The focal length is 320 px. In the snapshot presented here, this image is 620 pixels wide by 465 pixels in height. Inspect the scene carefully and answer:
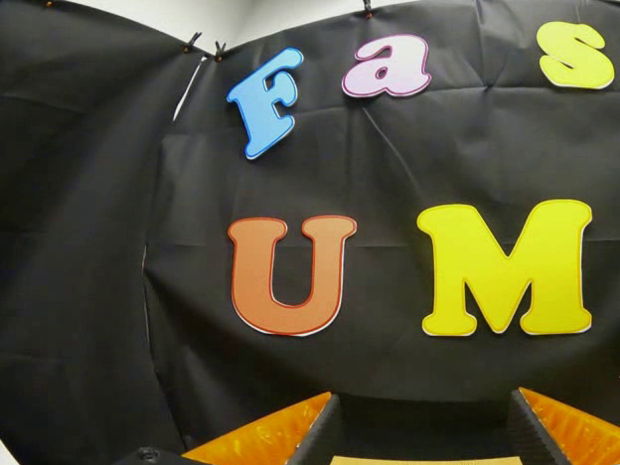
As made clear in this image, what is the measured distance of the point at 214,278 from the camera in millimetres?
668

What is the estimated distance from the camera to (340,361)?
529 mm

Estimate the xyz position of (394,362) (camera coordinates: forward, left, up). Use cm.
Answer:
(49.2, -13.2, -25.4)

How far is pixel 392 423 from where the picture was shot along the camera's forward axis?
48.5 centimetres

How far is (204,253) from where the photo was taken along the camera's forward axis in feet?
2.238

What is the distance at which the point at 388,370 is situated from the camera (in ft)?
1.623

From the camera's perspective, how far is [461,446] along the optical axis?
436 mm

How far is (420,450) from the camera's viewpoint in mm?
464

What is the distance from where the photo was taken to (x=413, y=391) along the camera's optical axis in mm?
475

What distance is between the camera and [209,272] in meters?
0.674

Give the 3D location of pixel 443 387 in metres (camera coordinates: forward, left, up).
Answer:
(0.456, -0.210, -0.308)
